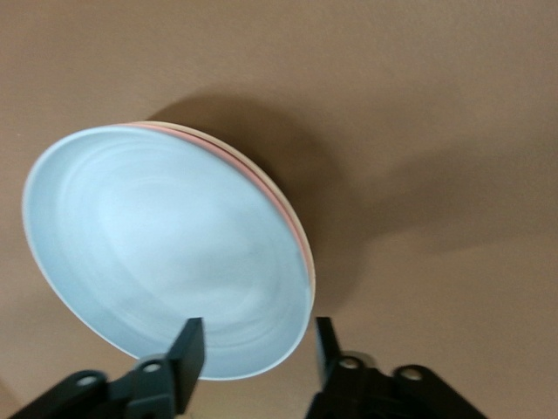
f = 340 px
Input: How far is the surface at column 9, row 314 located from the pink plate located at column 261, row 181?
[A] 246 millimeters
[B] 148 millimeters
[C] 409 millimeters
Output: C
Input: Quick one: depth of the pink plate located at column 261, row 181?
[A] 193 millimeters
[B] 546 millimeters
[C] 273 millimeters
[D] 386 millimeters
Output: A
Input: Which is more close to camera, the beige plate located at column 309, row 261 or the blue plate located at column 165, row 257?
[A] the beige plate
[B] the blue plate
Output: A
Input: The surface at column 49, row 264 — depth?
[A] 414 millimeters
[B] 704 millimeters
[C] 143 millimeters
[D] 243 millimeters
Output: D
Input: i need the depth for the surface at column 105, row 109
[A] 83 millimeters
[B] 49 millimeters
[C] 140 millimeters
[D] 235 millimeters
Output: D
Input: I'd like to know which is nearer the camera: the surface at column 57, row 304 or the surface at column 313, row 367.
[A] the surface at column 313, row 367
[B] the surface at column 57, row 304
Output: A
